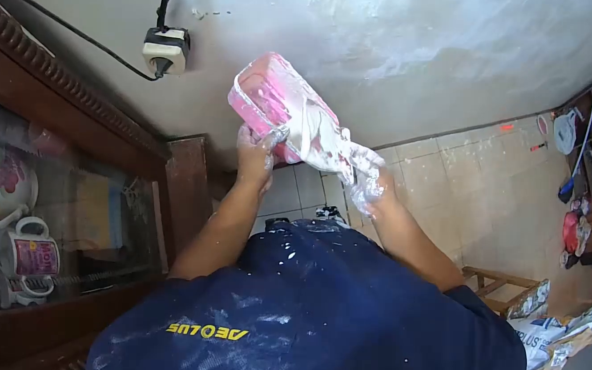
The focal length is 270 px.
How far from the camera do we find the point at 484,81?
844mm

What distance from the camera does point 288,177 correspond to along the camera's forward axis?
1452 millimetres

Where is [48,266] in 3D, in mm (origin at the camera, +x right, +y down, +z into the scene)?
(-385, 150, 289)

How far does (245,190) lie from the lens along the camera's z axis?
419 millimetres

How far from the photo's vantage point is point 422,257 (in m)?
0.393

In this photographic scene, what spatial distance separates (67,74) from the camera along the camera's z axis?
0.938ft

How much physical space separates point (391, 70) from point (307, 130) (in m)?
0.450

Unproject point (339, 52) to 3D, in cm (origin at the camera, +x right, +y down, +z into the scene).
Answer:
(10.5, -29.2, 55.5)

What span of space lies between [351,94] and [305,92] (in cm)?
34.1

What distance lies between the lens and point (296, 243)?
38.7cm

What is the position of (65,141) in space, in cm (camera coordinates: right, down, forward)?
(-38.5, -6.0, 33.6)

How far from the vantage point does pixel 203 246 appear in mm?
408

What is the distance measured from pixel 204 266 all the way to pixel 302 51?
46.4cm

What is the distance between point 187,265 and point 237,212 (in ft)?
0.399

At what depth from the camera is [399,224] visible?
1.301 ft

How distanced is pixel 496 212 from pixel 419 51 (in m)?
1.604

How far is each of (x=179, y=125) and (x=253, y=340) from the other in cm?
69.8

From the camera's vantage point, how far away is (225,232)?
40.9 cm
